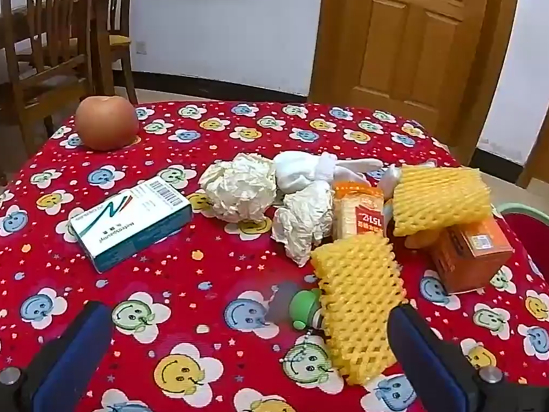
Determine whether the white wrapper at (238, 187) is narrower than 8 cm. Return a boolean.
true
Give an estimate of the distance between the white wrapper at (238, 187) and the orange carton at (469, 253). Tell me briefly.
approx 17 cm
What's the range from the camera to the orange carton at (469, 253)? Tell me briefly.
I'd say 19 cm.
